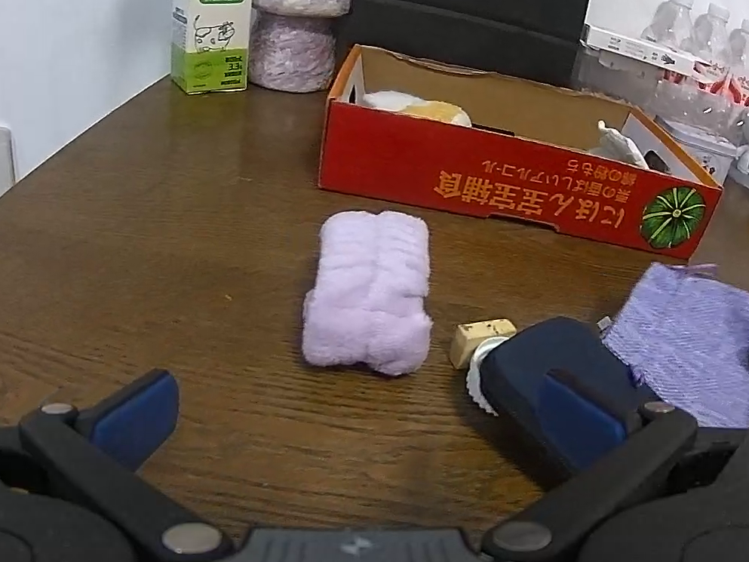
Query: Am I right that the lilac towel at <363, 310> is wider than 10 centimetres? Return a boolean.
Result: false
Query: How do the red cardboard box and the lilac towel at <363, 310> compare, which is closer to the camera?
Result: the lilac towel
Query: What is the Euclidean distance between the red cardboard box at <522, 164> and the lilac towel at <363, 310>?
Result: 21.4 centimetres
